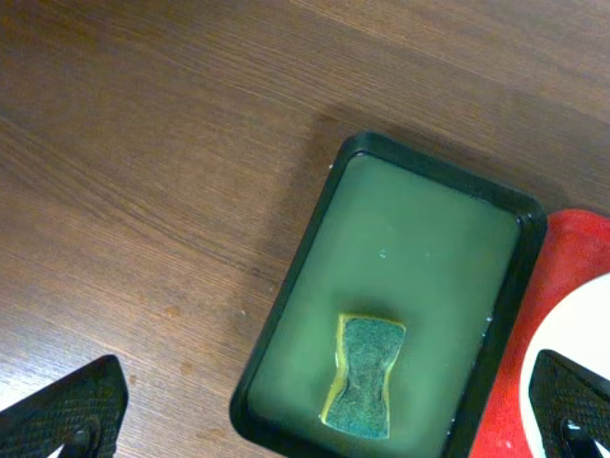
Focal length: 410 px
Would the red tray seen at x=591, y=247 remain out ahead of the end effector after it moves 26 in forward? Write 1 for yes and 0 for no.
0
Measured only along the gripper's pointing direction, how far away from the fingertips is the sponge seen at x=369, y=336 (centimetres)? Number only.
20
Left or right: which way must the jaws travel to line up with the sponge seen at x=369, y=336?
right
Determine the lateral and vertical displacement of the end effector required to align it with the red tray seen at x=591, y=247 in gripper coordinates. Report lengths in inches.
10 to the right, then 4 down
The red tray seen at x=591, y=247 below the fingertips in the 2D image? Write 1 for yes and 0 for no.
0
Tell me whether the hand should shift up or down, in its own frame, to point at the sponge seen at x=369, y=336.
down
